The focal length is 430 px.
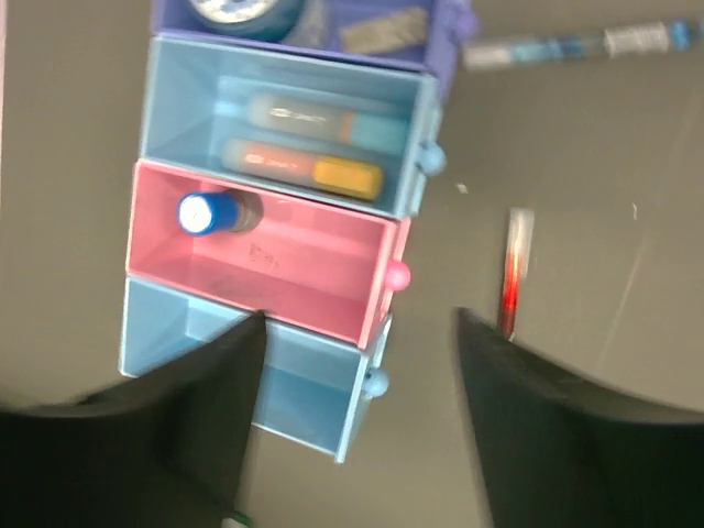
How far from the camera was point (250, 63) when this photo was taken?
254 millimetres

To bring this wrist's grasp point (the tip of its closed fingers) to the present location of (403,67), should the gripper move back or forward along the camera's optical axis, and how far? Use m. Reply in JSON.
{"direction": "forward", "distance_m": 0.068}

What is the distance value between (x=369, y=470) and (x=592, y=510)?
0.306 m

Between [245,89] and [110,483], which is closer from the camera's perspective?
[110,483]

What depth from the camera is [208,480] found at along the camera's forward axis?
0.090 m

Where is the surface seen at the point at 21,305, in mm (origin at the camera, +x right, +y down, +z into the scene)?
(-316, 38, 399)

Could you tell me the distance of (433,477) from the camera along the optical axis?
327 mm

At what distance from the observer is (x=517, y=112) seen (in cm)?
27.5

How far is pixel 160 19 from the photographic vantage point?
0.250 meters

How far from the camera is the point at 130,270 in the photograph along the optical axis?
0.278 metres

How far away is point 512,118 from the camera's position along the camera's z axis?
0.276 meters

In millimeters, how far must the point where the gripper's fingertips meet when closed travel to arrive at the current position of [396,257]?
157

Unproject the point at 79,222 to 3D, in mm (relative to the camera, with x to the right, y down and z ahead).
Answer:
(-240, -36, 368)

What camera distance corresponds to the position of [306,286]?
325mm

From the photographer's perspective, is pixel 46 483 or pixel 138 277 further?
pixel 138 277

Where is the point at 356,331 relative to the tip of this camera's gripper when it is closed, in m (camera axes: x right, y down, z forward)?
(-0.001, 0.021, 0.110)

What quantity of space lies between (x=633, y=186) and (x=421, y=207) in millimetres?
132

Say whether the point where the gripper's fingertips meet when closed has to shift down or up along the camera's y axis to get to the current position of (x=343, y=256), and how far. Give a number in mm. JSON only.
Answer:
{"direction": "up", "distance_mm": 25}

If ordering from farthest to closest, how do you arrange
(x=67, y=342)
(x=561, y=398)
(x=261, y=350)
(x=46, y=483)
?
(x=67, y=342)
(x=261, y=350)
(x=561, y=398)
(x=46, y=483)

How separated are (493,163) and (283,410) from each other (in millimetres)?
218

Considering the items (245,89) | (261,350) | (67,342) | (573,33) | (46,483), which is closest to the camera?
(46,483)

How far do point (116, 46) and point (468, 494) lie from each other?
440mm

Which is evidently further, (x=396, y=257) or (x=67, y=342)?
(x=67, y=342)

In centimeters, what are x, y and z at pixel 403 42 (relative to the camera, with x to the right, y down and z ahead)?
(2.9, -14.1, 27.2)

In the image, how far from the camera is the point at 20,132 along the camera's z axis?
367mm

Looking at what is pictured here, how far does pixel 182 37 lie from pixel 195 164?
9.1cm

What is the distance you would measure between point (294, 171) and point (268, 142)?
0.032 metres
